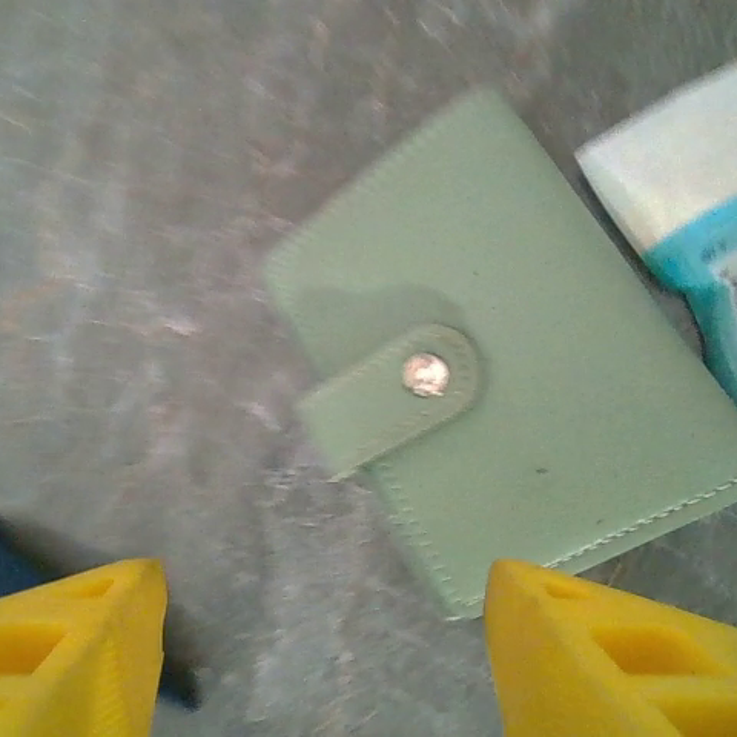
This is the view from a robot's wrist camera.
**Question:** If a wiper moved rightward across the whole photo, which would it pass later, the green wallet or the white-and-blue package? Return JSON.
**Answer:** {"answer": "the white-and-blue package"}

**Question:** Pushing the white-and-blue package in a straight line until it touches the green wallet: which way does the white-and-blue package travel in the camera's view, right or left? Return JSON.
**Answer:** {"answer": "left"}

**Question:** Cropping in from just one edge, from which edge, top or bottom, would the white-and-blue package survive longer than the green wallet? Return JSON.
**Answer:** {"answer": "bottom"}

